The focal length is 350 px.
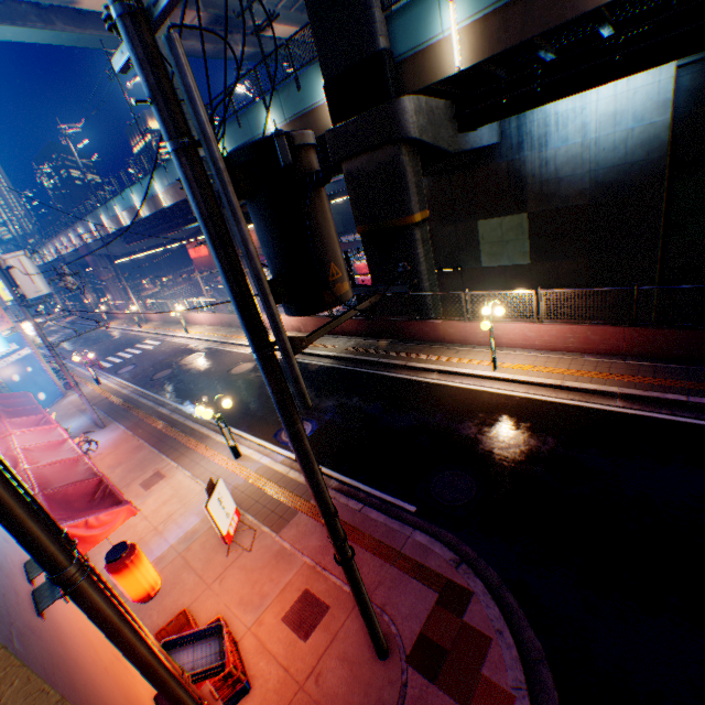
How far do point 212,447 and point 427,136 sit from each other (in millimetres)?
14581

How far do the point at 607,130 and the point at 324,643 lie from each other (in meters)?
22.9

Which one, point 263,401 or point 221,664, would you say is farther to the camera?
point 263,401

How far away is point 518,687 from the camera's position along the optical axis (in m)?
4.86

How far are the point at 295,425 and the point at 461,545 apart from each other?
5336mm

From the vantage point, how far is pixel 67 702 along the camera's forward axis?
7.27ft

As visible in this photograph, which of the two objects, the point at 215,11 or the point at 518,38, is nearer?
the point at 518,38

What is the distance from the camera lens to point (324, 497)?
417cm

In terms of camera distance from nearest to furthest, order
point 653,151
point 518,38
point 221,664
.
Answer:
point 221,664 → point 518,38 → point 653,151

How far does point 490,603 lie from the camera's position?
19.2 ft

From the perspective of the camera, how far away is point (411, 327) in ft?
51.1

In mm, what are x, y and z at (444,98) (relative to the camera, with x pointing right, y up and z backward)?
(4112, 11351, -15758)

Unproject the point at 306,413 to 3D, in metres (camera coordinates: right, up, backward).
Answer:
(-1.70, -2.27, -13.10)

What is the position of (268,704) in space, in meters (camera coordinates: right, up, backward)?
(-1.29, -5.41, -5.41)

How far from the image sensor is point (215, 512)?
7398 millimetres

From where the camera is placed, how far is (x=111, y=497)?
5434mm

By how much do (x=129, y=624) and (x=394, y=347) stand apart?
13.4 meters

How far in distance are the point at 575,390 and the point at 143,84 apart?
38.0 ft

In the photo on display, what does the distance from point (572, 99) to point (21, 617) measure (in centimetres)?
2418

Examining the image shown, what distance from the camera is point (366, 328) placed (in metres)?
17.4

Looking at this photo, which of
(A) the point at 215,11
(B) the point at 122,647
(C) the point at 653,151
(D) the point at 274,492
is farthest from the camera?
(A) the point at 215,11

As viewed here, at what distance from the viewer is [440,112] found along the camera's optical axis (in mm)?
14789

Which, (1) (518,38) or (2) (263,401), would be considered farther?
(2) (263,401)
